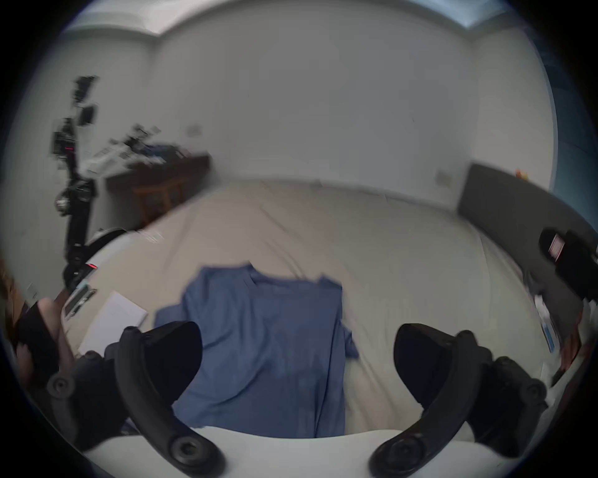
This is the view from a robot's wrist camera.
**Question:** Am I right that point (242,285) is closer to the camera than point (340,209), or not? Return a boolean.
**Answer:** True

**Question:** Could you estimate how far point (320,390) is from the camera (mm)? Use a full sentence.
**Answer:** Point (320,390) is at a depth of 205 mm.

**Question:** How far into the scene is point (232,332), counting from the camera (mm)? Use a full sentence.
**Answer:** The distance from the camera to point (232,332) is 280 mm.

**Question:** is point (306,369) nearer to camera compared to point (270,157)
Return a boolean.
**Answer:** True

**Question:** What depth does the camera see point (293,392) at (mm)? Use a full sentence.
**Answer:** Judging by eye, point (293,392) is 201 mm from the camera.

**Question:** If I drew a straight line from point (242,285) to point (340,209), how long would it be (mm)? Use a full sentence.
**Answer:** The actual distance between point (242,285) and point (340,209) is close to 565 mm.

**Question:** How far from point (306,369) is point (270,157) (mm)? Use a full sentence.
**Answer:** The real-world distance between point (270,157) and point (306,369) is approximately 1360 mm.

